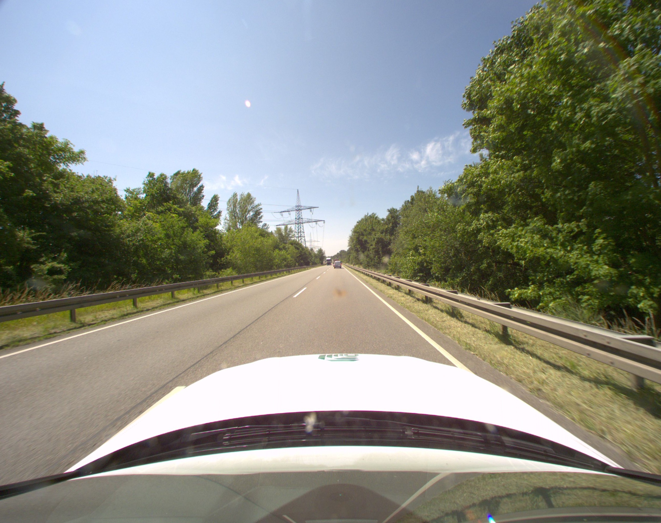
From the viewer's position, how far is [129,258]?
15.1 meters

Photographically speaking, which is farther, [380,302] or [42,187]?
[42,187]

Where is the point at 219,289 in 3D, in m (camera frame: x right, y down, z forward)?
(-6.48, 1.65, 13.85)

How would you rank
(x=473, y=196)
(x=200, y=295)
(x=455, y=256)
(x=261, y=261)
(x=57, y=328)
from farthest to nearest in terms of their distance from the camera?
1. (x=261, y=261)
2. (x=455, y=256)
3. (x=200, y=295)
4. (x=473, y=196)
5. (x=57, y=328)

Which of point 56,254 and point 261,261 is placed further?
point 261,261

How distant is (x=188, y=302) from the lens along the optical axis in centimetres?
997

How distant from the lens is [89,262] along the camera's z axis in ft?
39.2

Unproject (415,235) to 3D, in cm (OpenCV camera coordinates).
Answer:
(670, -202, 2072)

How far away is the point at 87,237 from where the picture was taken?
39.3 ft

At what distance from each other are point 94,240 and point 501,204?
20.5 metres

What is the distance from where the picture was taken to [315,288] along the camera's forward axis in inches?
563

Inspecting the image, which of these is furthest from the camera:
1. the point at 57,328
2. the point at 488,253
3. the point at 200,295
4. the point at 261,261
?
the point at 261,261

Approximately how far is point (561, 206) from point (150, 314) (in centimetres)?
1235

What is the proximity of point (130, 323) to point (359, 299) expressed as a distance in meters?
7.25

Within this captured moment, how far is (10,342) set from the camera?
504 centimetres

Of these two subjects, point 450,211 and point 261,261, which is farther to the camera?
point 261,261

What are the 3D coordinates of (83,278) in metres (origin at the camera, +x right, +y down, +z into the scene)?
(-12.07, 0.89, 11.88)

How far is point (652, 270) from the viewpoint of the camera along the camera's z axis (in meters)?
5.63

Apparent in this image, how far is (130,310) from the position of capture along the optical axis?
8.17 metres

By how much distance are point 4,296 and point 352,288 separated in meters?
13.7

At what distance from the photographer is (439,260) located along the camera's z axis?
50.0 ft

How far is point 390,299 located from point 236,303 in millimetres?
5972

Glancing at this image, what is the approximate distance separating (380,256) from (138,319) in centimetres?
3349
